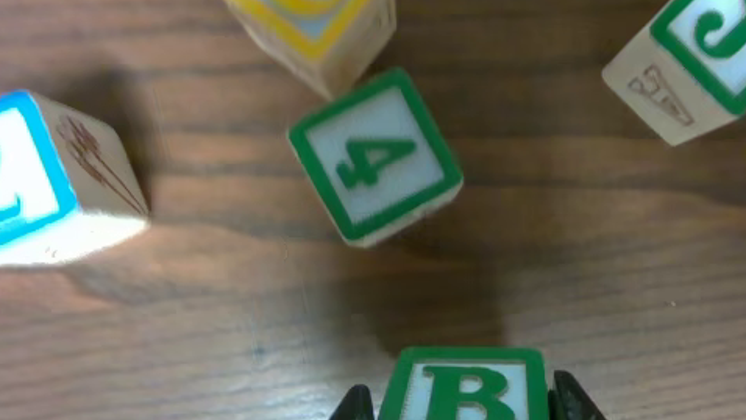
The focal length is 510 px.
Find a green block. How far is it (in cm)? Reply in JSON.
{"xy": [376, 158], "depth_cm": 11.2}
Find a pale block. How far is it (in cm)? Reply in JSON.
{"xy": [47, 195], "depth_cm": 10.8}
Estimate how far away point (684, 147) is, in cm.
14.7
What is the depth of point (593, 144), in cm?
14.5
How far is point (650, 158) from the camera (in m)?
0.146
